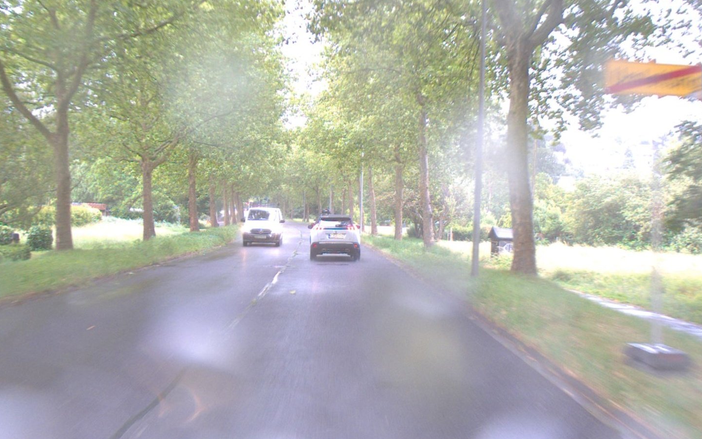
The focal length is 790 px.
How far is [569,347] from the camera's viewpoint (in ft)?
28.3

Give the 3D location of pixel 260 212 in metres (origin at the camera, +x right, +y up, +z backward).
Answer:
(-4.82, 0.36, -42.24)

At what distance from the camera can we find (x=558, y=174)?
26.3 feet

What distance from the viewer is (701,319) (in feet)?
74.8

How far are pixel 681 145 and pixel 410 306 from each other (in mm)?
11267

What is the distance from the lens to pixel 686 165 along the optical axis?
21467mm

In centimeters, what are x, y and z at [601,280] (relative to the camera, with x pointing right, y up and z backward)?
(1014, -235, -3183)

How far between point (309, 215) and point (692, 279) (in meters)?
14.4

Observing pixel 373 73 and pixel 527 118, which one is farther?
pixel 373 73

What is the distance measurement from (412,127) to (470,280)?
24269mm

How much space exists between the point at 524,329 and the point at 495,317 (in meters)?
1.47

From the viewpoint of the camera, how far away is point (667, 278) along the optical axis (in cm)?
3025

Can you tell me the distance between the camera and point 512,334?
10.5 meters

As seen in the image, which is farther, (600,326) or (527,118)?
(527,118)

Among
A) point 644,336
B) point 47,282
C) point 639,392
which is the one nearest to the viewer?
point 639,392

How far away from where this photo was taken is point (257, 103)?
41.8 meters

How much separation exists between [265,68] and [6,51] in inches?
738

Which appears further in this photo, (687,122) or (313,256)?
(313,256)

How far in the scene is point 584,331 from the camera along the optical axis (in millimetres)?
9726

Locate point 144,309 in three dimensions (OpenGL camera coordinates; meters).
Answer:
(-3.31, -1.38, -12.80)

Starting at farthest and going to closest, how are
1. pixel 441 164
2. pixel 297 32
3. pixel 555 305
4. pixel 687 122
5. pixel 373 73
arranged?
1. pixel 441 164
2. pixel 373 73
3. pixel 297 32
4. pixel 687 122
5. pixel 555 305

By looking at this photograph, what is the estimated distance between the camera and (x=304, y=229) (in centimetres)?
2680

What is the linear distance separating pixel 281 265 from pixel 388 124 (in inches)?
702
